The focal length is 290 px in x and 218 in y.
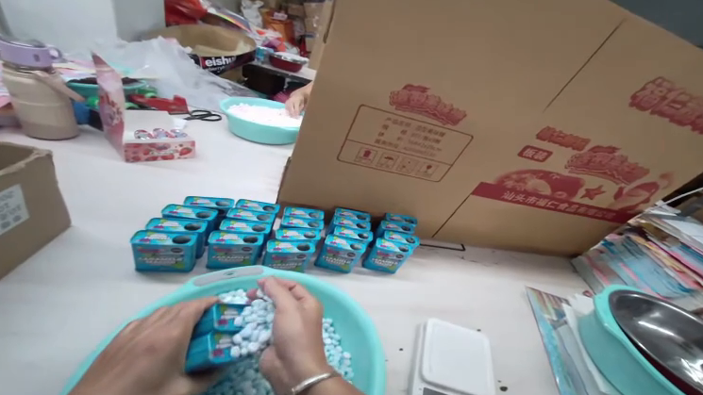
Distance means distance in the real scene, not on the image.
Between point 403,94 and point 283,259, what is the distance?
442 millimetres

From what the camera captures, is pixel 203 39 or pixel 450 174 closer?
pixel 450 174

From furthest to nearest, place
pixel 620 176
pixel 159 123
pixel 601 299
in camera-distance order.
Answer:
pixel 159 123 → pixel 620 176 → pixel 601 299

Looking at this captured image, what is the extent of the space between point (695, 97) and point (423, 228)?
67.2 centimetres

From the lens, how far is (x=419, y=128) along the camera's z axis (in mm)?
542

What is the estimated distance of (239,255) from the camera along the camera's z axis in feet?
1.815

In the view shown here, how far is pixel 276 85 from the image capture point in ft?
10.889

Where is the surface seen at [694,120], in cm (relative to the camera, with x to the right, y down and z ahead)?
(71.1, -21.0, 50.9)

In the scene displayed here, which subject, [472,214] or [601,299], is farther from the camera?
[472,214]

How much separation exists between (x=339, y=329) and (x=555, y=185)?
24.51 inches

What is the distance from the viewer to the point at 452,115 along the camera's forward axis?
20.42 inches

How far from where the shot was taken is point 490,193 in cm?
67.1

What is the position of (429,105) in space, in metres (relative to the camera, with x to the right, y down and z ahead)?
(0.141, -0.219, 0.506)

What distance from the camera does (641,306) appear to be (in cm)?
58.6

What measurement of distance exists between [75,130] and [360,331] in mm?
933

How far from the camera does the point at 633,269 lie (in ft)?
2.354

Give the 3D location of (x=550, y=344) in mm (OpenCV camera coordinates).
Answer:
(439, 430, 611)

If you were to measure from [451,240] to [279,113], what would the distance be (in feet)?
2.903

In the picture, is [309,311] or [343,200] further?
[343,200]

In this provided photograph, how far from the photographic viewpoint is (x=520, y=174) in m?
0.625

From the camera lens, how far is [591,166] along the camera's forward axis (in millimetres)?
596

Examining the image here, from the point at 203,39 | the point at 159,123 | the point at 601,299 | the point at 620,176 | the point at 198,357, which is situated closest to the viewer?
the point at 198,357

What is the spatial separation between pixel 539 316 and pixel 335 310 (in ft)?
1.728
